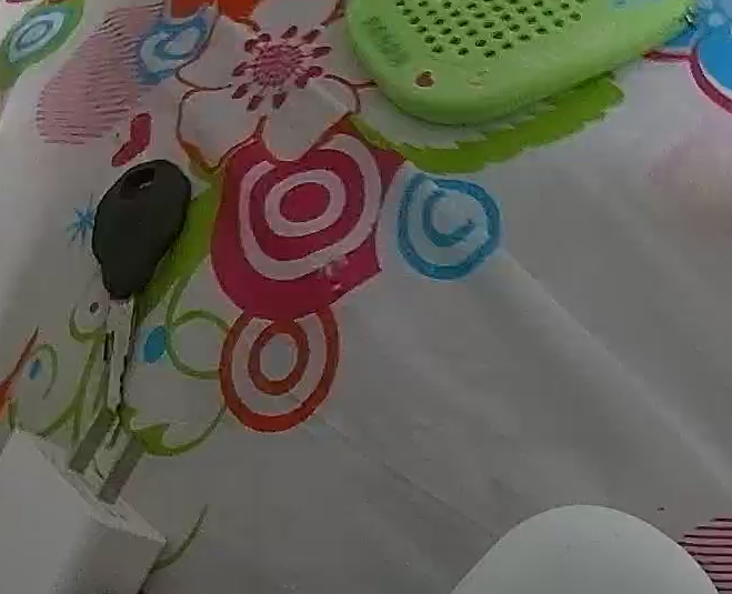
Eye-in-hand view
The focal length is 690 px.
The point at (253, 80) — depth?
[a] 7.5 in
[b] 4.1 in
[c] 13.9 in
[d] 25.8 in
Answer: a
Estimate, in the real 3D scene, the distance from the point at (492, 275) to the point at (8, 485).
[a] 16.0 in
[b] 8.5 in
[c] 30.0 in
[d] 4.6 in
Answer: d
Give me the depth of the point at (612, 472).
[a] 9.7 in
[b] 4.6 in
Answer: b
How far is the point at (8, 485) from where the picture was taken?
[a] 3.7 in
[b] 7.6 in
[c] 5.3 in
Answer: c
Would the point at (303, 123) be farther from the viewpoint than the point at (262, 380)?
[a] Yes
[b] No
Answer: a
